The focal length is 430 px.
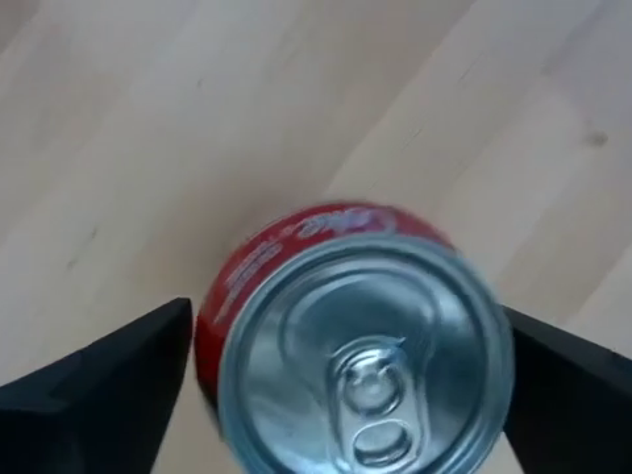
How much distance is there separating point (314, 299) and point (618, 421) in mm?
51

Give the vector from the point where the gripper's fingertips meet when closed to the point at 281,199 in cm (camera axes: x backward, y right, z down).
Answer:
(-8.7, -1.9, -3.7)

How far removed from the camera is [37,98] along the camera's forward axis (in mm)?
174

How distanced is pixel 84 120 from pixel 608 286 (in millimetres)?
270

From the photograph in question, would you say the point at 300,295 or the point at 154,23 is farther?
the point at 154,23

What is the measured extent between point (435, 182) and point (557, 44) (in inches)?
3.53

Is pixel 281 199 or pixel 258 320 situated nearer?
pixel 258 320

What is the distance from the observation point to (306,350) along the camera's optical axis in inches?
3.43

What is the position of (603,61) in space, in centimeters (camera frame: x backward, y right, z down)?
(-21.9, 14.1, -8.6)

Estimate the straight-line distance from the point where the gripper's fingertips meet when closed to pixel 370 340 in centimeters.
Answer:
2.3

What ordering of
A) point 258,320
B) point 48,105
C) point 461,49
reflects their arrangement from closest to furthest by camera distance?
point 258,320, point 48,105, point 461,49

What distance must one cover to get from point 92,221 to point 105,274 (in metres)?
0.024

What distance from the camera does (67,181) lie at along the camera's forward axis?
0.179 meters

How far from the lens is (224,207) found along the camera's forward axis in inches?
7.57

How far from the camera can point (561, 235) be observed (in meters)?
0.224

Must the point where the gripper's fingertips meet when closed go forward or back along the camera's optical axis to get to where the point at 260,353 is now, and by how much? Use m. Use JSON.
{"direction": "back", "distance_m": 0.024}

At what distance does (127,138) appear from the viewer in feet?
0.596

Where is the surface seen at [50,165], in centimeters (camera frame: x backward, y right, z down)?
(-17.7, -11.6, -3.1)

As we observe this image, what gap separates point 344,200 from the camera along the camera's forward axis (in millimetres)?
200

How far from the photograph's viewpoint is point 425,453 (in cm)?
9.2

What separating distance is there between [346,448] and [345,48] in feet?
0.551

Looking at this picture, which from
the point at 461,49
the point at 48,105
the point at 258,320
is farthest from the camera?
the point at 461,49

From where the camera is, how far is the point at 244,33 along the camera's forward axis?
0.612 ft

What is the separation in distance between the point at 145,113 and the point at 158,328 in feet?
0.425

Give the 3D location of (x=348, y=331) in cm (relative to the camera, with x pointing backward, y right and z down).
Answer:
(-8.8, 0.6, 1.9)

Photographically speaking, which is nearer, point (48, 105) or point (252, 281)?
point (252, 281)

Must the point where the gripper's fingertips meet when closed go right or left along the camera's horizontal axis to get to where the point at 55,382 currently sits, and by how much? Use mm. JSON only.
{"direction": "left", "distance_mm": 41}
